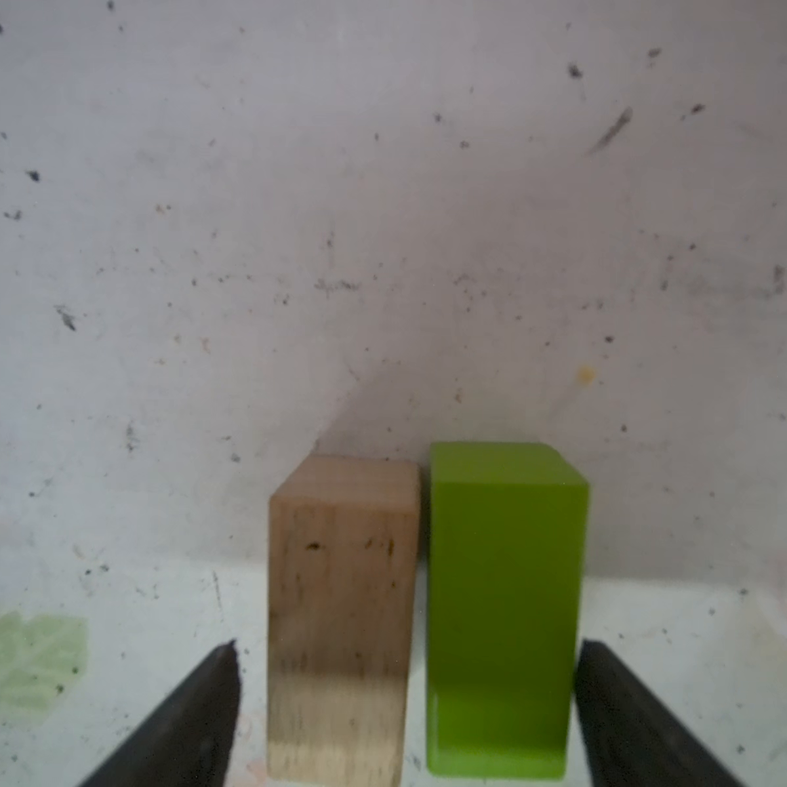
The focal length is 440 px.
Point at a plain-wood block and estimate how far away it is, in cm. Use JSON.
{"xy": [343, 512], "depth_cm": 8.4}
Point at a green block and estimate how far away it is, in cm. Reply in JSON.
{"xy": [505, 490], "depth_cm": 8.3}
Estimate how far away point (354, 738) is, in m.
0.091
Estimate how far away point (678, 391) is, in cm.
10.6
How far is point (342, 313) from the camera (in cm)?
10.6
